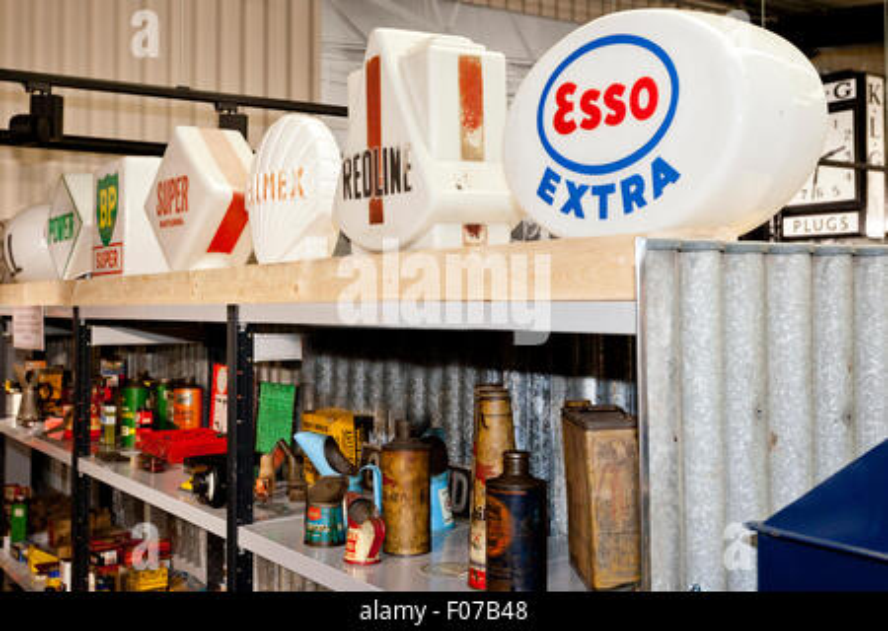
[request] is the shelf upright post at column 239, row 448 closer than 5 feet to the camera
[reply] no
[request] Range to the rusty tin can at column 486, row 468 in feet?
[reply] 7.8 feet
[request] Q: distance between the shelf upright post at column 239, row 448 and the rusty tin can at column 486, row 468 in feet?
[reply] 2.1 feet
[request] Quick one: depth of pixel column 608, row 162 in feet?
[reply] 6.3 feet
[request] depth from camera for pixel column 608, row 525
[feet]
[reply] 6.8 feet
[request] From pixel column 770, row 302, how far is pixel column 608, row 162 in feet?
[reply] 1.0 feet
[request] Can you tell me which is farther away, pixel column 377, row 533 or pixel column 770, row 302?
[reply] pixel column 377, row 533
